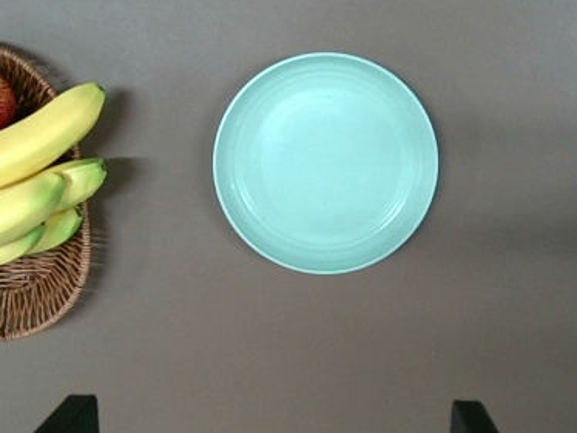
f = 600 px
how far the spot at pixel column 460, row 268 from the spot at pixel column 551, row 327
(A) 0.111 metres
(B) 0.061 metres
(A) 0.111 metres
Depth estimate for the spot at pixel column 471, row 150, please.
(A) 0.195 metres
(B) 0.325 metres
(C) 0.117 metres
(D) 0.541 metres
(D) 0.541 metres
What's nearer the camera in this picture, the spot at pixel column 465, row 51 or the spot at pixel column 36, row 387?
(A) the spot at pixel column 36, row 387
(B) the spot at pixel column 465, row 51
(B) the spot at pixel column 465, row 51
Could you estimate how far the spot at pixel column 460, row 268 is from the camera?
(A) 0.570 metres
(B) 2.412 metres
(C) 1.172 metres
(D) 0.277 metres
(A) 0.570 metres
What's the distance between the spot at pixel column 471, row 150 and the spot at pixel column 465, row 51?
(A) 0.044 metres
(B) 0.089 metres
(B) 0.089 metres
